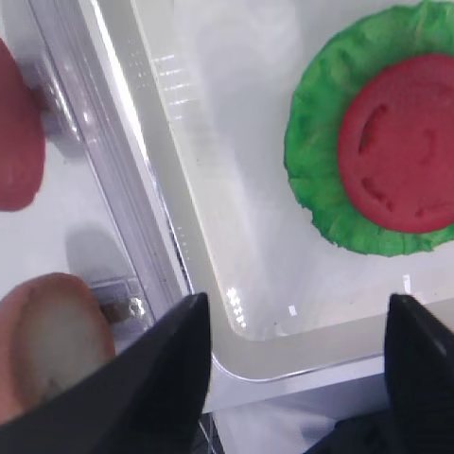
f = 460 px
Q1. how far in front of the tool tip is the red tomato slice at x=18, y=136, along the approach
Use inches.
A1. 3.5 in forward.

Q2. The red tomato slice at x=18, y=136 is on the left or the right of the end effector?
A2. For the red tomato slice at x=18, y=136, it's left.

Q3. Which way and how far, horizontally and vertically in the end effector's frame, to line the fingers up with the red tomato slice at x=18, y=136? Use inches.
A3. Shift 4.5 in left and 1.0 in up.

